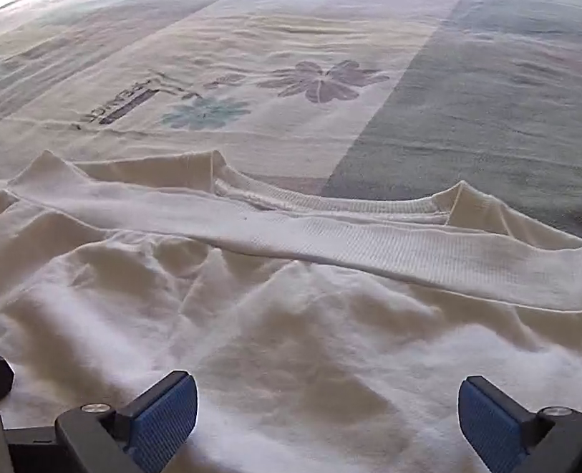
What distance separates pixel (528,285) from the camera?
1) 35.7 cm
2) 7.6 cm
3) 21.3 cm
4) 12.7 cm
3
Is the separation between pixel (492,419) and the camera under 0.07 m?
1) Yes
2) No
2
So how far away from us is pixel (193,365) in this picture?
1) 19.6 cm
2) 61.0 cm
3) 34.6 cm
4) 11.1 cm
1
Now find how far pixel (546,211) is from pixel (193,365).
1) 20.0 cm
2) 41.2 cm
1
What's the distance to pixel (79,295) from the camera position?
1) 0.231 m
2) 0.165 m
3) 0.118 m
1
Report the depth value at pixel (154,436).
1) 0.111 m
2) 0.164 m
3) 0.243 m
1
